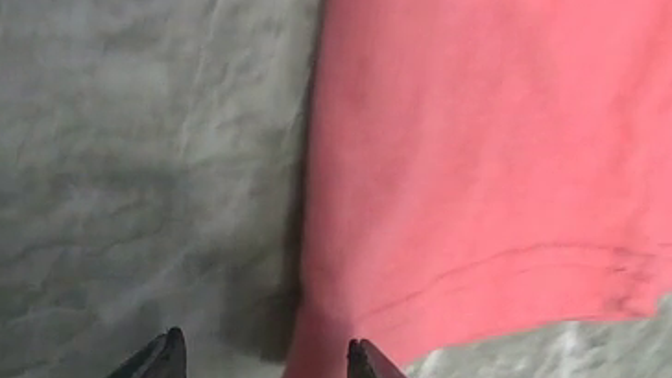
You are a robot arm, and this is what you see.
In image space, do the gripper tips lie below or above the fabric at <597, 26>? below
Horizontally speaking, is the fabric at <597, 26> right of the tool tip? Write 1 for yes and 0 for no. 1
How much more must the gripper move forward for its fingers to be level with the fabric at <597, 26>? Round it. 0.09 m
